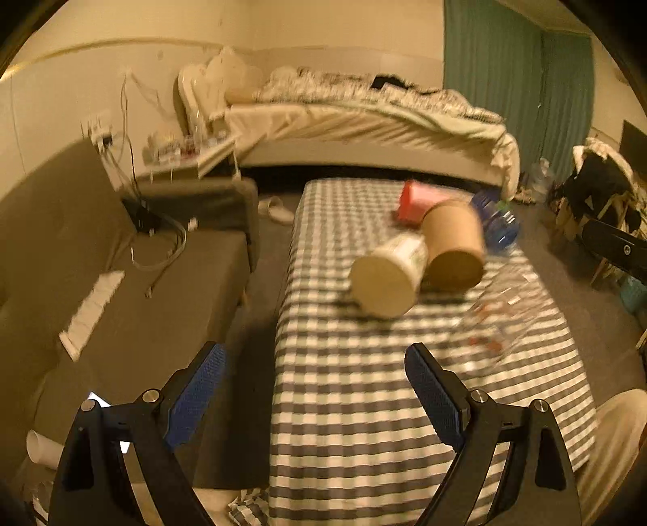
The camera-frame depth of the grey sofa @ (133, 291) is 55.7 cm.
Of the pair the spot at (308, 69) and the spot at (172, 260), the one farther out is the spot at (308, 69).
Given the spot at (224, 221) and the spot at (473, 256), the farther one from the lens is the spot at (224, 221).
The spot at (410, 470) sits 14.3 cm from the camera.
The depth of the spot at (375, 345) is 23.1 cm.
